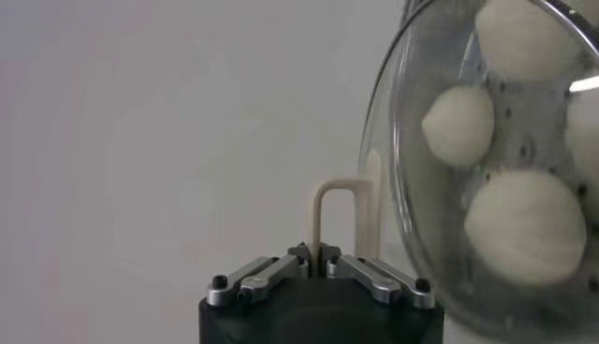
Tell me how far into the scene point (13, 118) sits, measured from the camera. (in millimeters)
=> 474
How far is point (39, 320) from point (271, 59)? (in millimeters)
=> 604
Would you say point (52, 79) sits under 300 mm away from the camera? True or false?
=> false
Answer this for the image: point (271, 59) closer to the camera than point (520, 93)? True or false?
=> false
From this vantage point, how far off is point (452, 17)? (in millimeters)
=> 278
What's the camera's distance to point (39, 320)? (in millimeters)
=> 537
Could you estimate how far point (216, 107) is from the camera? (in millimeters)
=> 486
